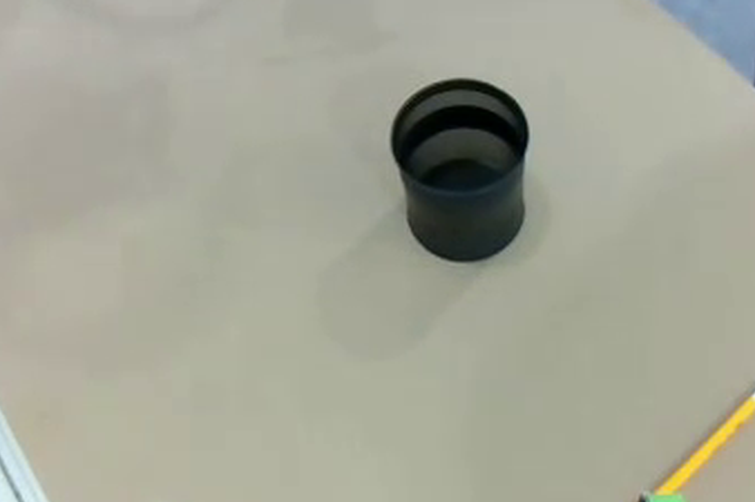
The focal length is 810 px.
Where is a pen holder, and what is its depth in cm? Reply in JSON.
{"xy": [461, 132], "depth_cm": 52.9}
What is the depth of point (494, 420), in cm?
50.9
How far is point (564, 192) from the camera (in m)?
0.56
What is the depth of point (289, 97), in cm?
61.8
